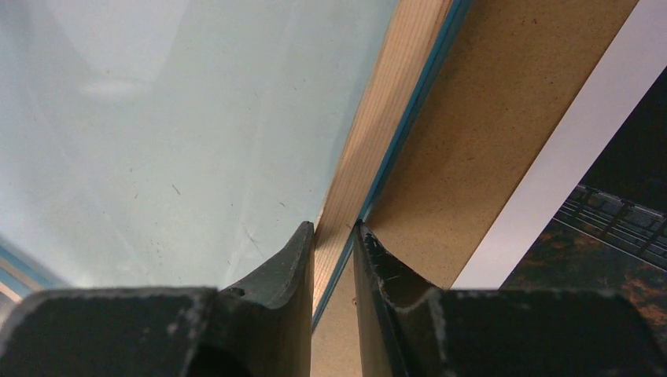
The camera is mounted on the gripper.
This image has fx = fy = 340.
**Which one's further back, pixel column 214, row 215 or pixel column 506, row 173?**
pixel column 214, row 215

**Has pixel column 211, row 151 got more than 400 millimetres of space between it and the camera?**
no

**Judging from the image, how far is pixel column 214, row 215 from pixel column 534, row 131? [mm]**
approx. 161 millimetres

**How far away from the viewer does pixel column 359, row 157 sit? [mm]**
approx. 121 millimetres

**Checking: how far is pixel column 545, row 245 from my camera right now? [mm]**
approx. 123 millimetres

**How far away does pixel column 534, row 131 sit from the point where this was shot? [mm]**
approx. 110 millimetres

